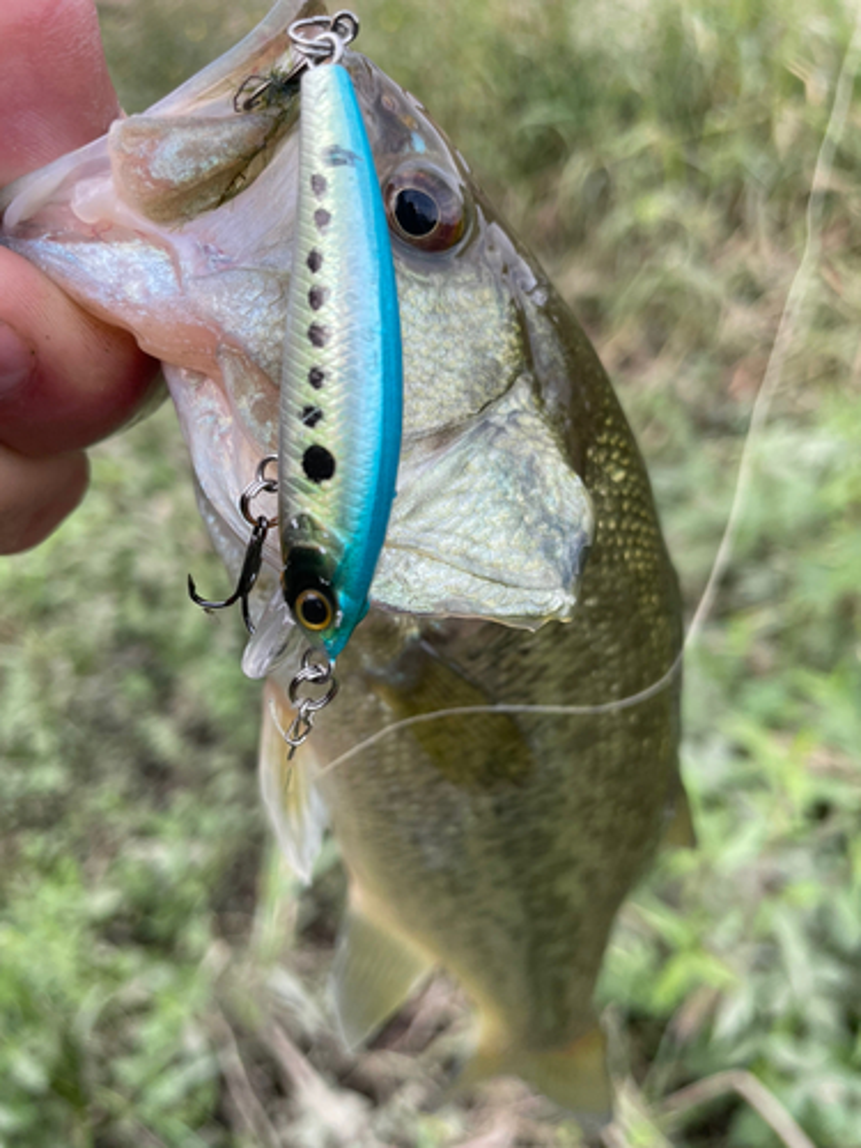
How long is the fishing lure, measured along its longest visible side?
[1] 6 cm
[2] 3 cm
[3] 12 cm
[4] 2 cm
[1]
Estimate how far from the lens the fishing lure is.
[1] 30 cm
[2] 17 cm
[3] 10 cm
[3]
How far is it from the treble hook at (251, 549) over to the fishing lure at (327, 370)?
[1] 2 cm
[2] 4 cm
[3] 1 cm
[1]
